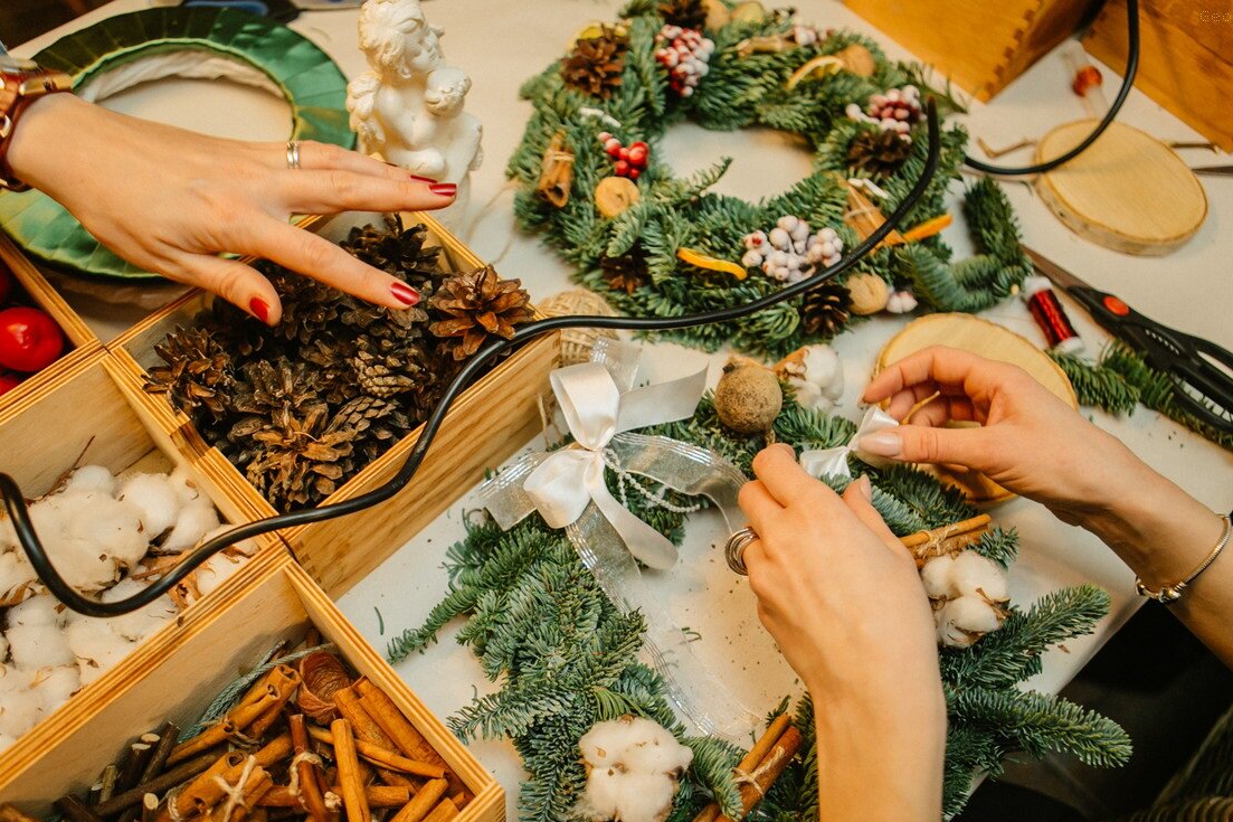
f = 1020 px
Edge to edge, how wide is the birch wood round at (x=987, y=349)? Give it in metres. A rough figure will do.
Somewhere near 0.11 m.
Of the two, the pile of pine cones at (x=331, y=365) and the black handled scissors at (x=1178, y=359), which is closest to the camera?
That would be the pile of pine cones.
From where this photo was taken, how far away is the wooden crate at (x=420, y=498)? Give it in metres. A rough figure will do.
0.53 m or so.
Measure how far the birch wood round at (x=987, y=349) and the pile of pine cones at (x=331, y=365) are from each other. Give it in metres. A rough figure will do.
That's roughly 0.37 m.
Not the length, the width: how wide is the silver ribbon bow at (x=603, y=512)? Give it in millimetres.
Maybe 121 mm.
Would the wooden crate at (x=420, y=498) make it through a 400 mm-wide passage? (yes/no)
Yes.
